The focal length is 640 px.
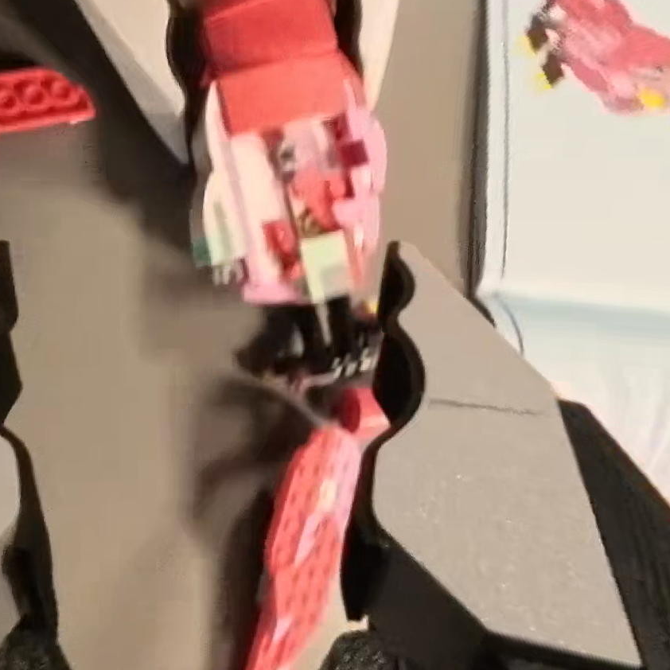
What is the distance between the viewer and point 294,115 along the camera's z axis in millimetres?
172

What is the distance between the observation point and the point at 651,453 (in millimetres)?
269

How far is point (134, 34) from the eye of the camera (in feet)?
0.499

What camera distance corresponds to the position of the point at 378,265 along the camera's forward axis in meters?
0.227

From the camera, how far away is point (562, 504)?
3.26 inches

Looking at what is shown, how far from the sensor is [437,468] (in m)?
0.084

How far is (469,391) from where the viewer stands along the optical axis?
0.319ft

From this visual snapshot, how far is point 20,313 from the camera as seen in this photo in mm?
173

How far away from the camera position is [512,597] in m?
0.071
